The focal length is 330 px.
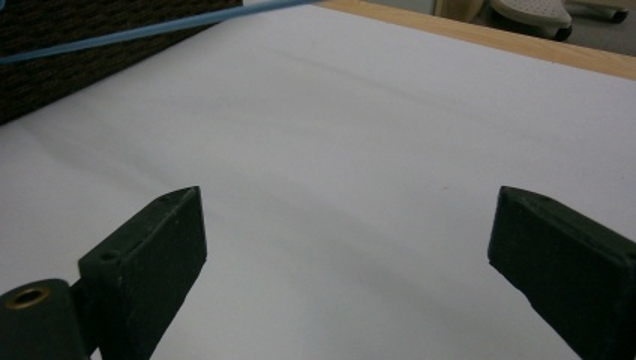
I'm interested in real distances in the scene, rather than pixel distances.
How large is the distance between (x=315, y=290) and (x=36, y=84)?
0.38 metres

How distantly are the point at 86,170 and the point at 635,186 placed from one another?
1.407 ft

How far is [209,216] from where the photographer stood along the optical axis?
0.24 metres

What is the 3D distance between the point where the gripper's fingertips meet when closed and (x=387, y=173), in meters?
0.15

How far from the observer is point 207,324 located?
186mm

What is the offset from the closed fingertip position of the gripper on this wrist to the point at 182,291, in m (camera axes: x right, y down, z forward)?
(-0.042, 0.021, -0.032)

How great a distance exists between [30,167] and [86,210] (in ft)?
0.32

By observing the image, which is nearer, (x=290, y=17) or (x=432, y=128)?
(x=432, y=128)

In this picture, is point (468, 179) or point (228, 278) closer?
point (228, 278)

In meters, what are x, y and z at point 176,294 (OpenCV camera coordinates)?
(-0.034, 0.028, 0.078)

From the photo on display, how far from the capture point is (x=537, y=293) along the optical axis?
0.08 meters

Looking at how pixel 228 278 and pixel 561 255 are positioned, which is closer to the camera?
pixel 561 255

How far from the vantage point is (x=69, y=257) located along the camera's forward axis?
22.5 cm

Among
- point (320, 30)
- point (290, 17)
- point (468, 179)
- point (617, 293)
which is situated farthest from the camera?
point (290, 17)

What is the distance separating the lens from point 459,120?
0.941ft

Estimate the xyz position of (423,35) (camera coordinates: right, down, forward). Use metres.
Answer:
(0.131, -0.179, 0.401)

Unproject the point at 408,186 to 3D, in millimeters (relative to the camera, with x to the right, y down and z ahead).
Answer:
(68, 5, 242)

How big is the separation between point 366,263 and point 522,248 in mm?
126

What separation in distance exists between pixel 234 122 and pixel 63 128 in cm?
18.2

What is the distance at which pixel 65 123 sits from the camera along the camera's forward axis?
0.34 metres

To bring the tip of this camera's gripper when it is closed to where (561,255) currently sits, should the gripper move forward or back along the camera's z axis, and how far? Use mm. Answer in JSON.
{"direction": "back", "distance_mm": 39}

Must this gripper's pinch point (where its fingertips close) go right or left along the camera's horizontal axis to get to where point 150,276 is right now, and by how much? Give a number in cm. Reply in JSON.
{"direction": "left", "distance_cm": 4.4}

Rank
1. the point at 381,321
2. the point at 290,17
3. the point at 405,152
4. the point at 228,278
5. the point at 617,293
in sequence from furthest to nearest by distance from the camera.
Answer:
the point at 290,17, the point at 405,152, the point at 228,278, the point at 381,321, the point at 617,293

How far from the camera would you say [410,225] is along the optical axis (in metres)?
0.22

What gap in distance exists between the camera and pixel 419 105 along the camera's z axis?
306 millimetres

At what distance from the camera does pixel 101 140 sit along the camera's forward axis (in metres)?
0.31

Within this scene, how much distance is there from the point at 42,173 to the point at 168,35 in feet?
0.78
